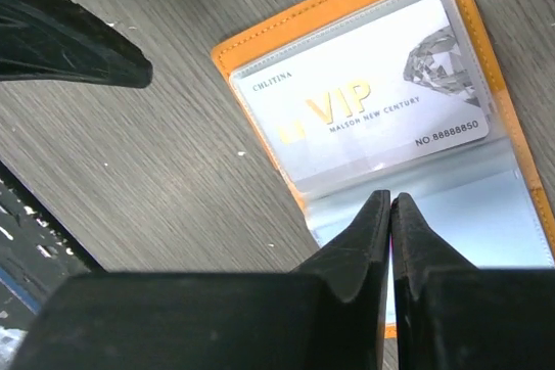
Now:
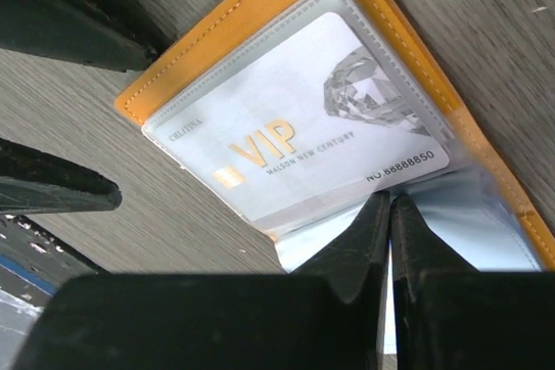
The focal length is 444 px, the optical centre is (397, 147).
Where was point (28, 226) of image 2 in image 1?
[46, 224]
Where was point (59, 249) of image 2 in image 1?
[69, 252]
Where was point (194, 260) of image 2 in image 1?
[217, 258]
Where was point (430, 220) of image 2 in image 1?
[462, 192]
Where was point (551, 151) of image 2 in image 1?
out of view
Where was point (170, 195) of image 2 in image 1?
[217, 184]
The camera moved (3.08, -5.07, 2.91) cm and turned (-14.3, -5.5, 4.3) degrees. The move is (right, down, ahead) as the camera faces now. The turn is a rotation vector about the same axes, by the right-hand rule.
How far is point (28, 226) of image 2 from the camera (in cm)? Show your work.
Same point in image 1: (46, 224)
Lens distortion: too large to triangulate
Depth ≈ 24.0 cm
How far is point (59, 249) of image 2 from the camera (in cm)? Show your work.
Same point in image 1: (69, 252)
Lens distortion: small
Corrected for the turn = (69, 252) rotated by (14.3, 5.5, -4.3) degrees = (143, 157)
Disparity in y = 157 - 249 = -92 px
Pixels from centre = 157 - 147 = 10 px
Depth = (focal length · move down - pixels from centre · move ahead) / disparity = (444 · (-5.07) - 10 · 2.91) / (-92) = (-2251.08 - 29.1) / (-92) = -2280.18 / (-92) = 24.8 cm
